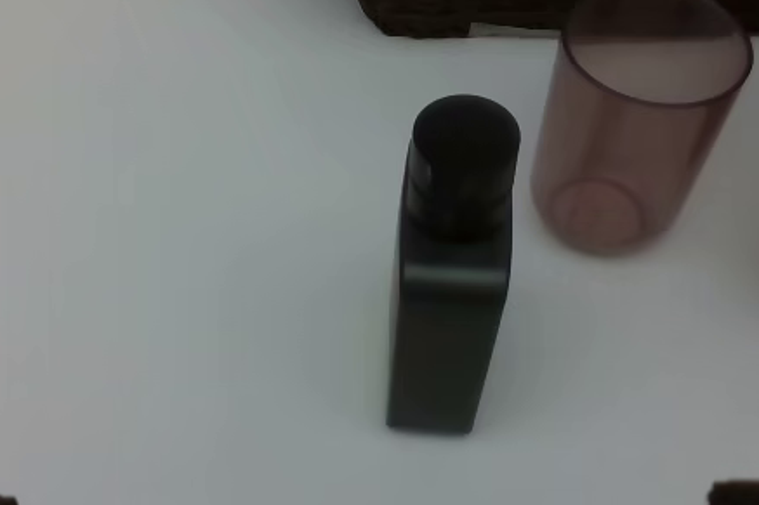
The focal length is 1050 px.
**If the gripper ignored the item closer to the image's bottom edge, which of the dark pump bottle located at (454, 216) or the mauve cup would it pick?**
the mauve cup

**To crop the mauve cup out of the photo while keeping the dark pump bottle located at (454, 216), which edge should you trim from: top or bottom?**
top

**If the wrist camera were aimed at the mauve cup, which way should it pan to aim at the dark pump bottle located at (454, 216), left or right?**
left

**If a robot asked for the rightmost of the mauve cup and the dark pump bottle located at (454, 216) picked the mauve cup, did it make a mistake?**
no

